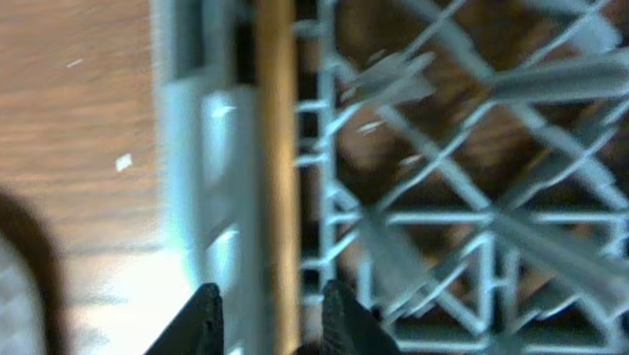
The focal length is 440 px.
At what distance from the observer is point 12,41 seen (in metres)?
0.196

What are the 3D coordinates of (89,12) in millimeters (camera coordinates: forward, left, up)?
(195, 107, 78)

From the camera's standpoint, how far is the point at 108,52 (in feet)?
0.649

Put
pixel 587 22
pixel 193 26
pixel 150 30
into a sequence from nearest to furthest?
pixel 193 26, pixel 587 22, pixel 150 30

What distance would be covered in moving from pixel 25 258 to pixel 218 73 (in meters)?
0.165

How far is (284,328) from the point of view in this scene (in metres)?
0.184

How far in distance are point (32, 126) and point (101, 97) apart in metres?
0.039

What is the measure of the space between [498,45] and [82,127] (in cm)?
19.3

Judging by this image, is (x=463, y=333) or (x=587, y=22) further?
(x=463, y=333)

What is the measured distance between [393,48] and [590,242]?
113mm

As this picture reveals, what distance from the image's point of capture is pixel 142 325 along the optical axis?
8.50 inches

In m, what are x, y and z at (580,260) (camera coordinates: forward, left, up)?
(0.130, -0.072, -0.022)

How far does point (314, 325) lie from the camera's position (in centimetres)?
20.1

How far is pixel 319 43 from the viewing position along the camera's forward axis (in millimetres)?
186

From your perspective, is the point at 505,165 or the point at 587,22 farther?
the point at 505,165

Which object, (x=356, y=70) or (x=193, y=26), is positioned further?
(x=356, y=70)

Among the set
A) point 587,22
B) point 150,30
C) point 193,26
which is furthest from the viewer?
point 150,30

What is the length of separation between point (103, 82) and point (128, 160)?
0.129 feet

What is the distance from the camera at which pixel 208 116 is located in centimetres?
11.3

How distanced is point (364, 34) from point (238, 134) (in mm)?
84

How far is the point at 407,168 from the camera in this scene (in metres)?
0.200

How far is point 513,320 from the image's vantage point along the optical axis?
7.74 inches

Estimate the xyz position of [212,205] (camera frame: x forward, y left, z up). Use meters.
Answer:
(0.116, 0.027, -0.007)
